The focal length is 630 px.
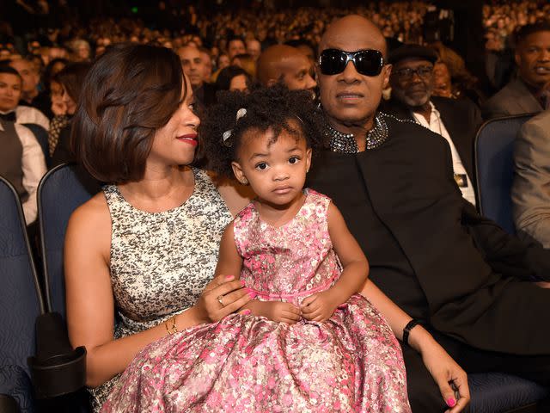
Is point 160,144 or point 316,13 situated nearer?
point 160,144

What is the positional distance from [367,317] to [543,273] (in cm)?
100

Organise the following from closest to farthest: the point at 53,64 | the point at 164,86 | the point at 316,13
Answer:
the point at 164,86
the point at 53,64
the point at 316,13

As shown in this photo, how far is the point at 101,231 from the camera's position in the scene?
213 cm

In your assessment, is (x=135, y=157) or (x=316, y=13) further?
(x=316, y=13)

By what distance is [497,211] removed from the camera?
9.70 ft

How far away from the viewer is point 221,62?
30.0ft

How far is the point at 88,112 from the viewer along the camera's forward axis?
2100 mm

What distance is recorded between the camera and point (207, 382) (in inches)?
67.1

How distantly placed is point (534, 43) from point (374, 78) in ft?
10.8

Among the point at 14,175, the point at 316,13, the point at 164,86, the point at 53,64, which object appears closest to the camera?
the point at 164,86

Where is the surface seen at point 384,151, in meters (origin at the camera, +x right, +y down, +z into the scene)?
(0.45, -0.23, 2.60)

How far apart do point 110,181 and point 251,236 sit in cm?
56

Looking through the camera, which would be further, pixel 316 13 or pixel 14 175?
pixel 316 13

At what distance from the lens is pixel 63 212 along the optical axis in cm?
237

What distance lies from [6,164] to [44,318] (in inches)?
95.2

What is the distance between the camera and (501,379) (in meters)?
2.24

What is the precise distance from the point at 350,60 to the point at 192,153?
2.76 feet

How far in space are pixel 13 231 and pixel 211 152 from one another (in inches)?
30.8

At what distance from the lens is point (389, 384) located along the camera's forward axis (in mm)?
1765

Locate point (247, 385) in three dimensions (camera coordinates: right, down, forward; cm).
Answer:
(-7, 48, 169)

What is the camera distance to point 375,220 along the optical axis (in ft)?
8.17

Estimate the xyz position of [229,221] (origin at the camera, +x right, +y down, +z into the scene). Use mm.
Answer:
(-167, 56, 2328)
